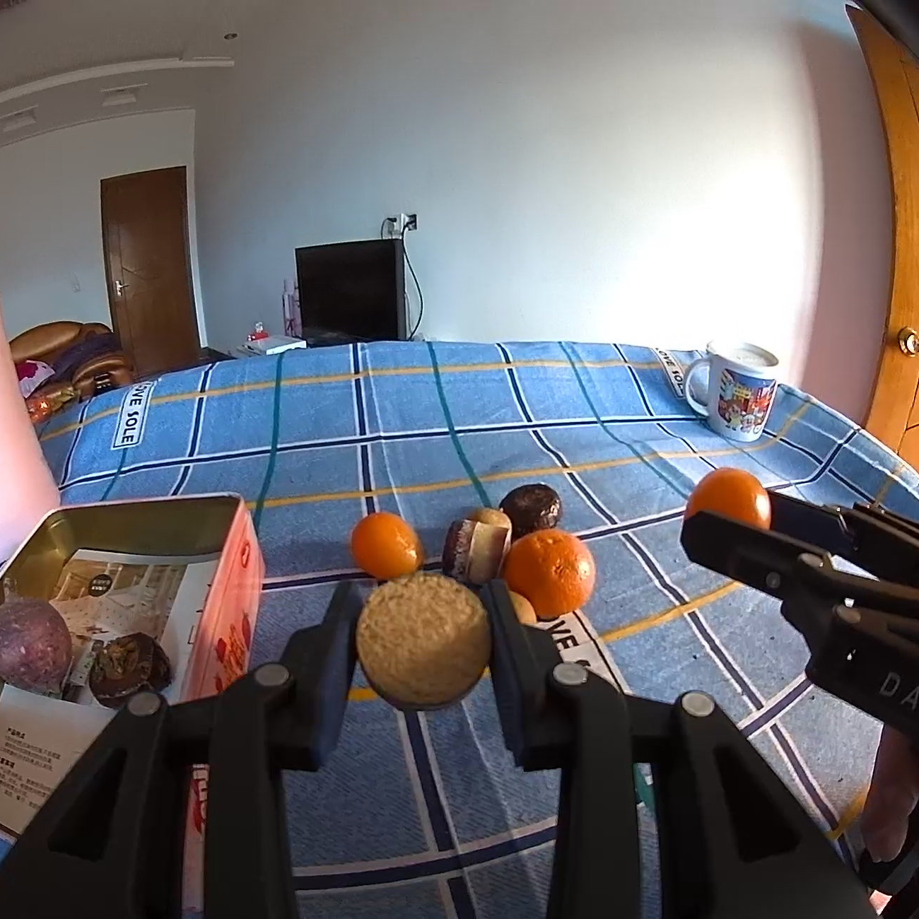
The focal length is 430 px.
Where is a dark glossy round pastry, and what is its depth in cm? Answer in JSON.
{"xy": [533, 508], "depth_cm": 25.3}
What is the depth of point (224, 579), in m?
0.170
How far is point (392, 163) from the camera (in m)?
1.466
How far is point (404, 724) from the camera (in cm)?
15.5
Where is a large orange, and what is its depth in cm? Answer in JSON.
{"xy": [548, 566], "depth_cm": 19.2}
